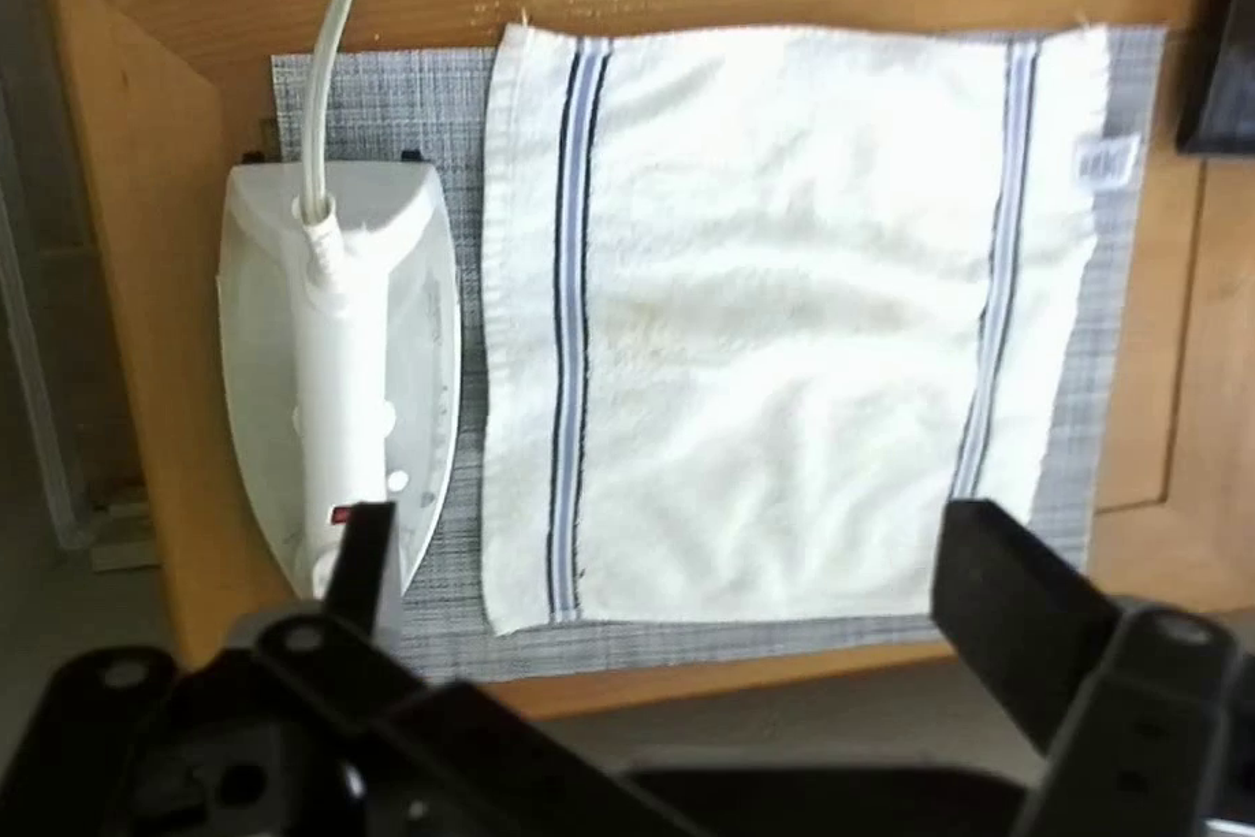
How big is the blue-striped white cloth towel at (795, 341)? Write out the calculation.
Physical size ≈ 31.5 cm
Opposite edges: (794, 618), (797, 28)
Size in pixels = √((797 - 794)² + (618 - 28)²) = 590 px
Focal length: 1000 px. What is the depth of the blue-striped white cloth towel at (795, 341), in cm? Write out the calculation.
Distance from the camera = focal length · physical size / size in pixels = 1000 · 31.5 / 590 = 53.4 cm
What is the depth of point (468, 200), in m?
0.48
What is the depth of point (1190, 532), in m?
0.59
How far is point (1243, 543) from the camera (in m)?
0.60
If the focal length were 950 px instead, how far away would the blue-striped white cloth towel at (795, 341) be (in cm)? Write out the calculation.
Distance from the camera = focal length · physical size / size in pixels = 950 · 31.5 / 590 = 50.7 cm
